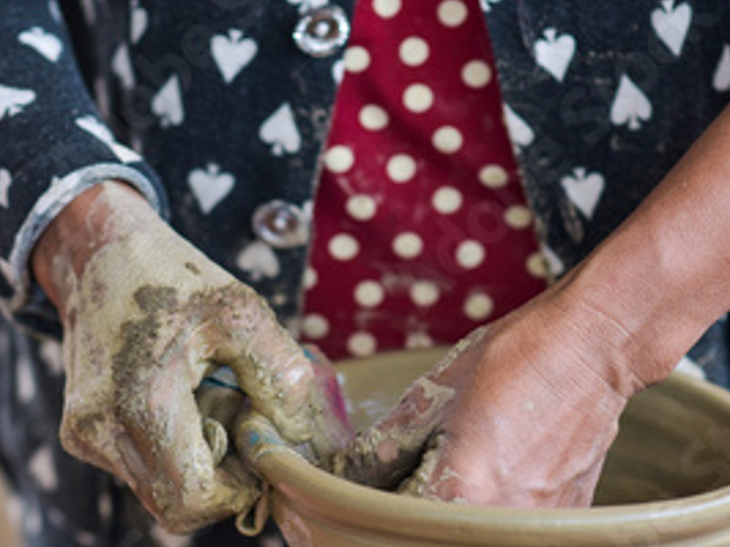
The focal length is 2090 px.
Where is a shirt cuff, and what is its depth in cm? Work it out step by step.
Pixel: (42, 220)
Edges: (4, 310), (127, 149)
Apparent size = √((127 − 4)² + (310 − 149)²) = 203 px
Physical size ≈ 10.6 cm
Depth = focal length × physical size ÷ apparent size = 2090 × 10.6 ÷ 203 = 109.1 cm
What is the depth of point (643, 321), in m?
0.967
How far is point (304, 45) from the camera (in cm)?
108.1
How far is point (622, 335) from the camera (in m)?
0.965
